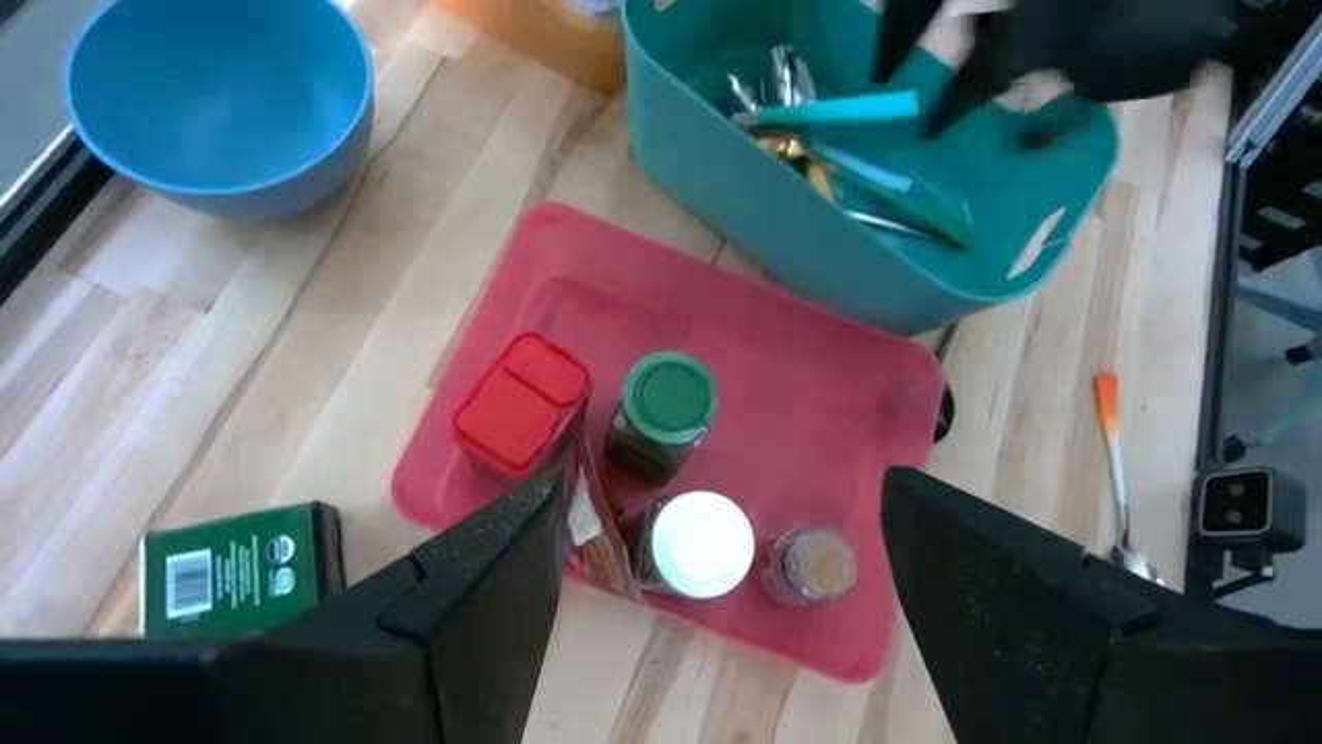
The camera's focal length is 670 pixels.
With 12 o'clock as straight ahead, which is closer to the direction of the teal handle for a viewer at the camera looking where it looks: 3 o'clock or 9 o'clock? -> 3 o'clock
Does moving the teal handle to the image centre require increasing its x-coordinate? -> no
